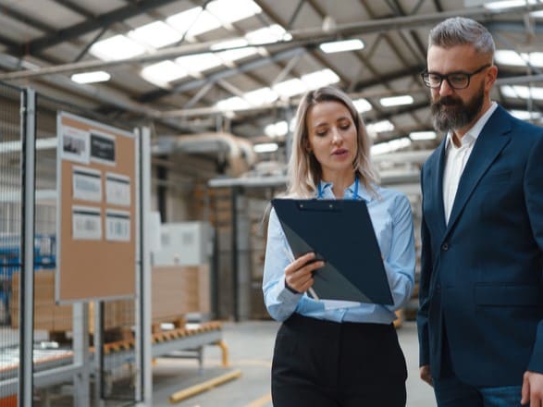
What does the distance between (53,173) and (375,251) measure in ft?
44.8

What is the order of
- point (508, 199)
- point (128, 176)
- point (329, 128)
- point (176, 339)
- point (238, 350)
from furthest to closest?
point (238, 350)
point (176, 339)
point (128, 176)
point (329, 128)
point (508, 199)

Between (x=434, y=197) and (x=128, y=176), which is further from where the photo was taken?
(x=128, y=176)

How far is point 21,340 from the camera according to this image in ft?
14.7

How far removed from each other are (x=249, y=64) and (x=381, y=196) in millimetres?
14115

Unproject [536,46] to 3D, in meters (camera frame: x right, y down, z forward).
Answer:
(5.57, -3.29, 13.24)

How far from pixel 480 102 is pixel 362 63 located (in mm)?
15479

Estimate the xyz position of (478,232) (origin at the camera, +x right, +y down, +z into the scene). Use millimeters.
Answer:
(534, 75, 1636)

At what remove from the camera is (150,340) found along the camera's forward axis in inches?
235

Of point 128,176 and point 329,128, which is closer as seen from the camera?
point 329,128

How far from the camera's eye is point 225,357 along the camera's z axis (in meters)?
8.44

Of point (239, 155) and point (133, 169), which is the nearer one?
point (133, 169)

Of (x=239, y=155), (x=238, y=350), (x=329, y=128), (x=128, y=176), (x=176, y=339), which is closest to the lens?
(x=329, y=128)

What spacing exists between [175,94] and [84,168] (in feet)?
40.7

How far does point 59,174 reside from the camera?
486 centimetres

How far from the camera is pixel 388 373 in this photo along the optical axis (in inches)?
69.1

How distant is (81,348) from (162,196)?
1529 centimetres

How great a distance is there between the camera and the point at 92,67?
11.9 meters

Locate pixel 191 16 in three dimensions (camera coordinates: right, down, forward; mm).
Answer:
(-1516, -3539, 12275)

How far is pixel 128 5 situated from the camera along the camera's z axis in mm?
11770

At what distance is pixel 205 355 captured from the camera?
9686 millimetres

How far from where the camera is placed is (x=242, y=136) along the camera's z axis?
22.2 m

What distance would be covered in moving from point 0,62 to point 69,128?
7.88 m
